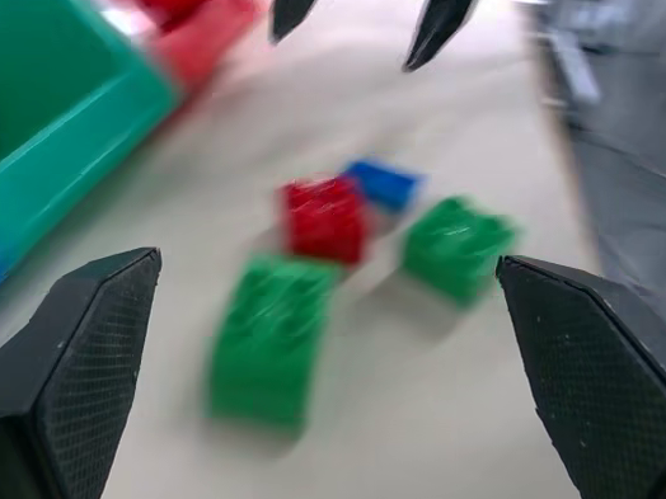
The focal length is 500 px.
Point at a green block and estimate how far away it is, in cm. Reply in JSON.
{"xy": [266, 348], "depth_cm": 14.6}
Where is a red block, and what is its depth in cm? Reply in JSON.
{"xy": [326, 229], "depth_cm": 19.2}
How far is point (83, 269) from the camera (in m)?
0.08
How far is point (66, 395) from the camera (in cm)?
6.2
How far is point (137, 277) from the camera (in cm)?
9.0
